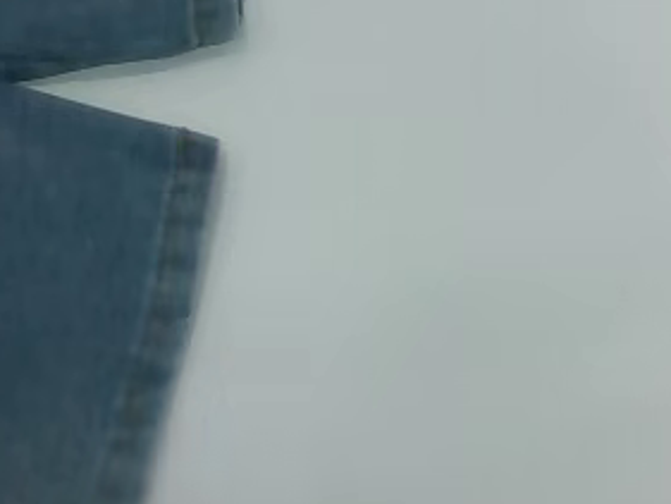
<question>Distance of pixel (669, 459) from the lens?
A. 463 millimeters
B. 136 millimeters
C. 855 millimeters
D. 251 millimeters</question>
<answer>A. 463 millimeters</answer>
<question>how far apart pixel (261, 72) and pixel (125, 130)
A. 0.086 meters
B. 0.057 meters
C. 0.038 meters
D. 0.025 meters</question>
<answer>B. 0.057 meters</answer>
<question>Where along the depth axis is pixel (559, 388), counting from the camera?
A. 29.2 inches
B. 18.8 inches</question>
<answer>B. 18.8 inches</answer>
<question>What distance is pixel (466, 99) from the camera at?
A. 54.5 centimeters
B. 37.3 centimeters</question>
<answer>A. 54.5 centimeters</answer>
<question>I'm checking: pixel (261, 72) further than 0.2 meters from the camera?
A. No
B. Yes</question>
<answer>B. Yes</answer>
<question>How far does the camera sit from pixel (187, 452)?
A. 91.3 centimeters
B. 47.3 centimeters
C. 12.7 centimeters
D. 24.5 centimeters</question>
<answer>B. 47.3 centimeters</answer>
